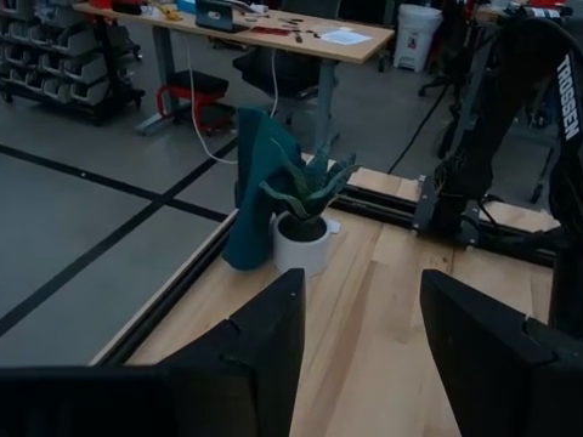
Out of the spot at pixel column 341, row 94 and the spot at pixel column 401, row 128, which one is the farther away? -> spot at pixel column 341, row 94
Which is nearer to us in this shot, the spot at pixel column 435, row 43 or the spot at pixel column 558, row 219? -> spot at pixel column 558, row 219
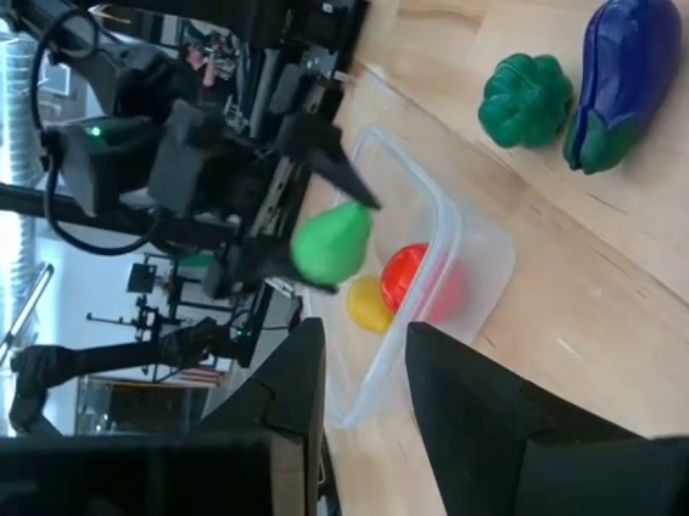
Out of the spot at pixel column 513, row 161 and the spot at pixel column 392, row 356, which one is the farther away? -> spot at pixel column 513, row 161
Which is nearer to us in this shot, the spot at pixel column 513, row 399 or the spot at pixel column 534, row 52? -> spot at pixel column 513, row 399
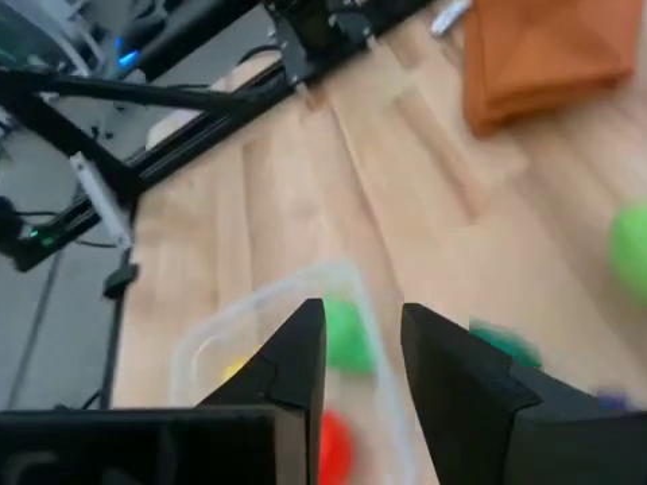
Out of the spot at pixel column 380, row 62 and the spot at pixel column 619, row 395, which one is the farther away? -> spot at pixel column 380, row 62
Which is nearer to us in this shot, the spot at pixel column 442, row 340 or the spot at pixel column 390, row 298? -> spot at pixel column 442, row 340
